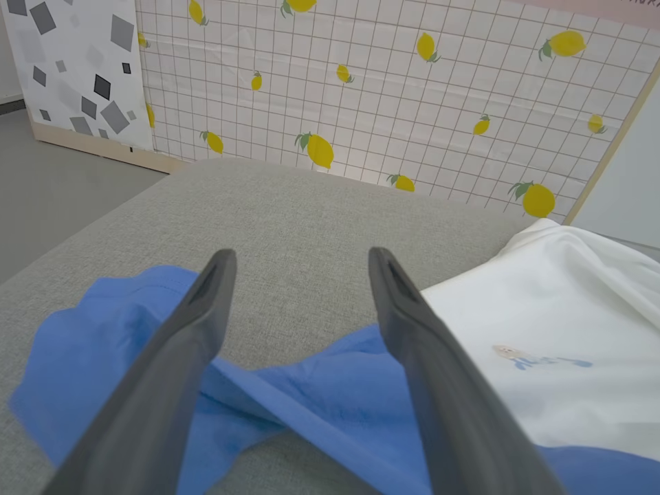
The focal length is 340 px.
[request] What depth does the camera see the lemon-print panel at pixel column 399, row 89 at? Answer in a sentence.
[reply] The camera is separated from the lemon-print panel at pixel column 399, row 89 by 84 centimetres.
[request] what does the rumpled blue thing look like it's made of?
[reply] soft fabric
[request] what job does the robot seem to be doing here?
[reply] it looks like it's about to pick up or fold some clothes or cloths.
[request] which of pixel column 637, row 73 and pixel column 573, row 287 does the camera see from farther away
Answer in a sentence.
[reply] Of pixel column 637, row 73 and pixel column 573, row 287, the one farther from the camera is pixel column 637, row 73.
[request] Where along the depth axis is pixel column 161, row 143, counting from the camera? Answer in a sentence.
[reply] The range from the camera to pixel column 161, row 143 is 103 centimetres.
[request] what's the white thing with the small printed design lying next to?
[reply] a crumpled blue cloth
